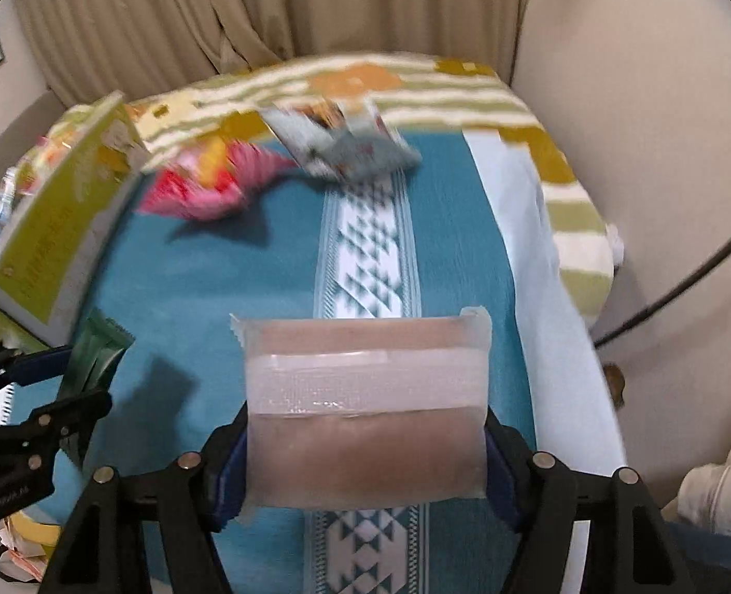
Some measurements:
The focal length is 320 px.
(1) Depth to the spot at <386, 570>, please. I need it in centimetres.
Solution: I'd estimate 13 cm.
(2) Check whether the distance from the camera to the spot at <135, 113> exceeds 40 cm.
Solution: yes
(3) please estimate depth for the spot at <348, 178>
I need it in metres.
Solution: Roughly 0.26 m.
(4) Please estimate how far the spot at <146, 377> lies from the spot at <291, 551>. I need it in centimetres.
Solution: Around 16 cm.
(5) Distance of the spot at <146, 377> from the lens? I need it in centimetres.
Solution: Estimated at 19 cm.
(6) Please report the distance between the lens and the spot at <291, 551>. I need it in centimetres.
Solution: Depth: 14 cm.
